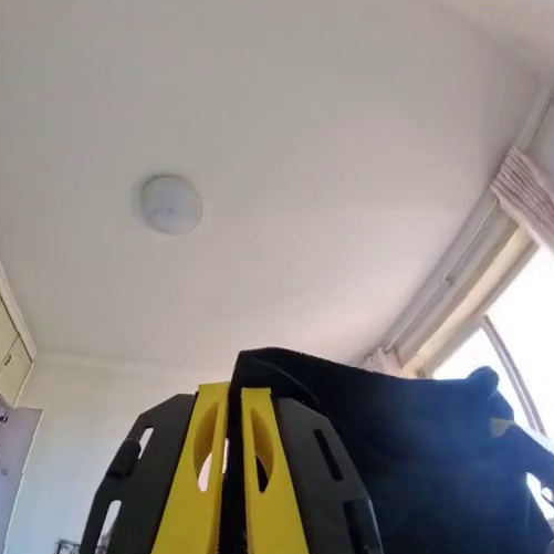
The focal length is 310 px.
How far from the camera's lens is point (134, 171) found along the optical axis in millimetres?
1590

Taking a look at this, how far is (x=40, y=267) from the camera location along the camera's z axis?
182.3 centimetres

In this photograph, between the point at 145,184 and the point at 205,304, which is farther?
the point at 205,304

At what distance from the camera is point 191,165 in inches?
64.27

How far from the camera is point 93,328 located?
2271 mm

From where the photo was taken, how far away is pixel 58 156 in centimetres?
142.2

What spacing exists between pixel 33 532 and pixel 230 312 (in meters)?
2.28

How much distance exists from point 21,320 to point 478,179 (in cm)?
358.9

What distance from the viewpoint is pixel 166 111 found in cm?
142.3

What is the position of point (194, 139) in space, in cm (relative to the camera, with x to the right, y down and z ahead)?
(-39.6, -72.7, 154.4)

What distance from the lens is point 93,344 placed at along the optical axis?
94.12 inches

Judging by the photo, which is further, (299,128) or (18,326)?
(18,326)

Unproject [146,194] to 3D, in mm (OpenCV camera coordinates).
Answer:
(-703, -498, 1663)

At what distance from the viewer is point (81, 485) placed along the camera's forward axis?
1621 millimetres

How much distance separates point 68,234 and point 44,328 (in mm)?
1062

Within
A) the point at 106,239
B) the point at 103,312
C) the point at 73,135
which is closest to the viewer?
the point at 73,135

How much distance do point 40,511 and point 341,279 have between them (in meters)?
2.85

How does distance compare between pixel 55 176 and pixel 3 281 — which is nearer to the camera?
pixel 55 176

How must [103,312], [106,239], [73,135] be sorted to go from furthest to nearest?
1. [103,312]
2. [106,239]
3. [73,135]

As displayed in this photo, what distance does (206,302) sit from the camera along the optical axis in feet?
7.47

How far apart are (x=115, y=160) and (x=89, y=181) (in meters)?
0.21

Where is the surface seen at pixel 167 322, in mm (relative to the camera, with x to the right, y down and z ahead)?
(-864, 333, 2347)

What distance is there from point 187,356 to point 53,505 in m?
1.71
